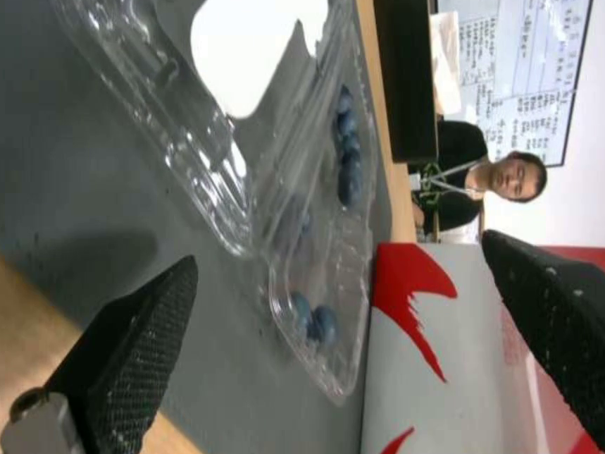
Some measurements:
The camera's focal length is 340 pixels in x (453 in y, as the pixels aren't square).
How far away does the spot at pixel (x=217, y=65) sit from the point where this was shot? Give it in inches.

The spot at pixel (x=217, y=65) sits about 4.8 inches away.

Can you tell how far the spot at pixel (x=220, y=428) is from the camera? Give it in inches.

Depth: 5.8 inches.

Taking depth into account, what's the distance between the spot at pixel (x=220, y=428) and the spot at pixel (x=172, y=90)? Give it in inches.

I'd say 4.1 inches.

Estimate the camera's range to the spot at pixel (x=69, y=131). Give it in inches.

3.7 inches from the camera.

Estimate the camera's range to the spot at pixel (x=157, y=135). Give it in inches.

The spot at pixel (x=157, y=135) sits about 4.8 inches away.

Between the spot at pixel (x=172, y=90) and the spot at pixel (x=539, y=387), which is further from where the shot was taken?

The spot at pixel (x=539, y=387).

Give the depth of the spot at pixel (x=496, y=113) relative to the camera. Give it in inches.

Roughly 90.1 inches from the viewpoint.

